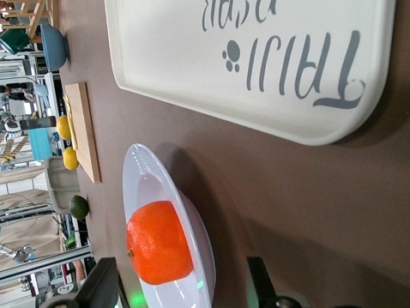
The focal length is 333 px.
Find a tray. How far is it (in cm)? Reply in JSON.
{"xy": [269, 36], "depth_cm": 17.1}
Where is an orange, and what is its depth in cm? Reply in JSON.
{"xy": [158, 242], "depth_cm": 27.9}
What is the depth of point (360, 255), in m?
0.147
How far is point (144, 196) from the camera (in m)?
0.368
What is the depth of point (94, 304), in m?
0.123
